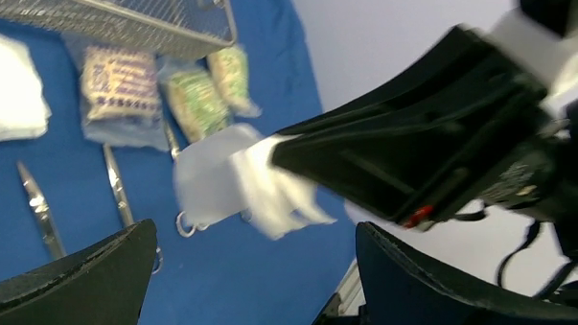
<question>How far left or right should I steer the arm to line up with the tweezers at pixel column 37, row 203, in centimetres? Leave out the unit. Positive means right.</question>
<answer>-17.6</answer>
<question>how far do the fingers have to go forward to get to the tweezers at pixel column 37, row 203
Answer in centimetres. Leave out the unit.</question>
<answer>8.8</answer>
